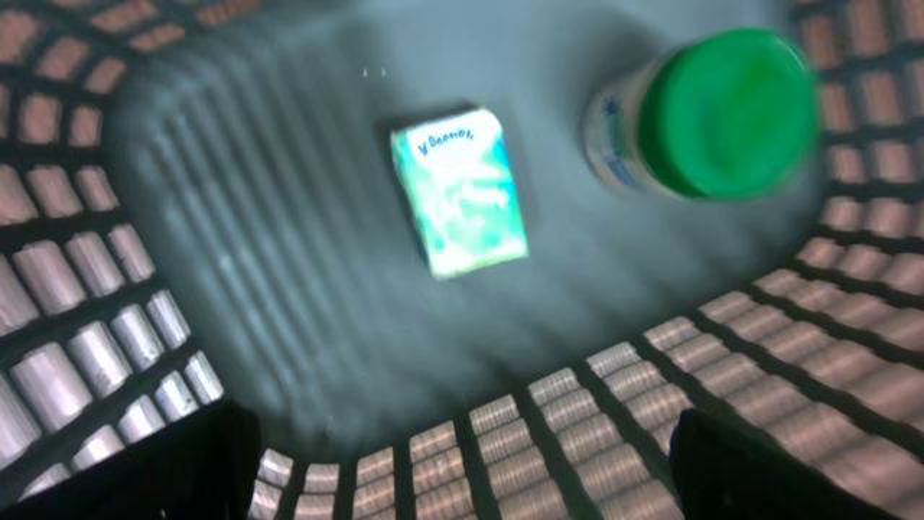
Q1. In a straight line, how far is the basket at x=787, y=354 from the fingertips? Answer in a sentence.
A1. Right now, the basket at x=787, y=354 is 19.1 centimetres from the gripper tips.

Q2. camera view, up or down, to get the fingers pointed at the teal packet at x=451, y=158
Answer in a sentence.
A2. Seen from the hand camera, aiming at the teal packet at x=451, y=158 calls for a shift up.

Q3. Is the green cap at x=729, y=103 less than 30 centimetres from where the fingers end? (Y/N)
A3. Y

Q4. Compute the lateral displacement of the teal packet at x=451, y=158 from the center of the fingertips. Answer in a sentence.
A4. Measured sideways from the fingers, the position of the teal packet at x=451, y=158 is 0.6 centimetres to the left.

